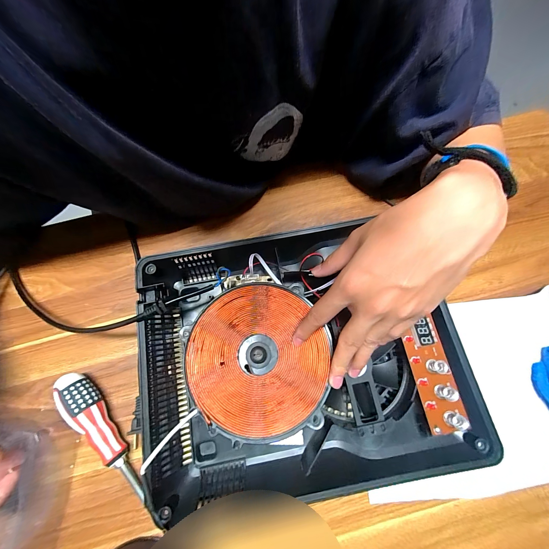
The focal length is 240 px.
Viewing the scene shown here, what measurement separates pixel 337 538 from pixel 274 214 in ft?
1.304

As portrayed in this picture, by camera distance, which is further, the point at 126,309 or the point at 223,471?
the point at 126,309

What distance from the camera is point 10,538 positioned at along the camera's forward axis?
266 mm

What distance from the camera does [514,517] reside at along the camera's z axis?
0.262 metres

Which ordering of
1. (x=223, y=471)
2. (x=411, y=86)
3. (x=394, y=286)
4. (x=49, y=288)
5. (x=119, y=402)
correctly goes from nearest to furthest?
(x=394, y=286), (x=411, y=86), (x=223, y=471), (x=119, y=402), (x=49, y=288)

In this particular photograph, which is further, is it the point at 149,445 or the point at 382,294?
the point at 149,445

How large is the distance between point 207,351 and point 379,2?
0.339m

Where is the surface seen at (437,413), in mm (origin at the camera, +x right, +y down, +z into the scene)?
(165, 141, 242)

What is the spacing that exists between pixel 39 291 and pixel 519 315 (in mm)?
684

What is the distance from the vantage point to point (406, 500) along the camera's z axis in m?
0.260

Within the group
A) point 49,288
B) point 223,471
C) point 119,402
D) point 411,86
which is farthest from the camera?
point 49,288

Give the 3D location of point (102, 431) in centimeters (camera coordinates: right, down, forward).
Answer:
(-19.3, 17.7, 26.9)

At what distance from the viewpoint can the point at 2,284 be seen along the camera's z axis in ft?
1.107

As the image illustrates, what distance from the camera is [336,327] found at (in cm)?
26.7

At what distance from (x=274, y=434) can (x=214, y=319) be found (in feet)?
0.428

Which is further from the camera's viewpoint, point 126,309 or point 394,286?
point 126,309

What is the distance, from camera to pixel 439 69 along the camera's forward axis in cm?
21.6

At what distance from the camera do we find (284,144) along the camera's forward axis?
293mm

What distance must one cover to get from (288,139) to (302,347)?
0.242m

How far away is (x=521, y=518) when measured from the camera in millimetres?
262

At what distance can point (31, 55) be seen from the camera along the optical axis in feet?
0.479

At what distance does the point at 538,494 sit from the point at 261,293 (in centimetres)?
38.1

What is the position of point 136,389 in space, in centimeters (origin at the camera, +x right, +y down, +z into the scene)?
(-17.2, 14.3, 29.8)
